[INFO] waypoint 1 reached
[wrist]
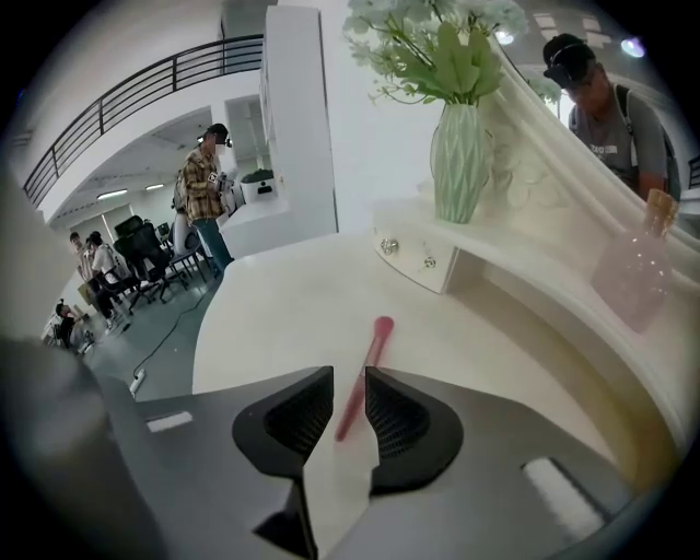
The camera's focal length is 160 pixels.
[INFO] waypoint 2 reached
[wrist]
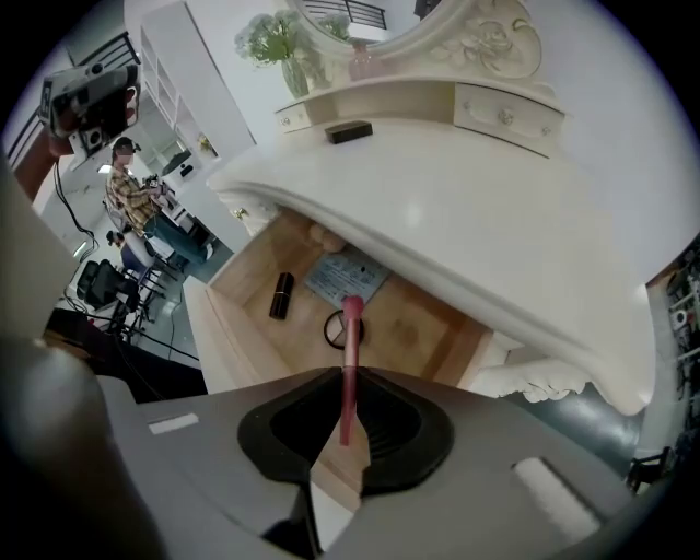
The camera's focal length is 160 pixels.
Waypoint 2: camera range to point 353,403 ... 4 inches
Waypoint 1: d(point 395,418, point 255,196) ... 93 inches
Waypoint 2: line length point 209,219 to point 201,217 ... 2 inches
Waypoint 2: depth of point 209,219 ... 36 inches
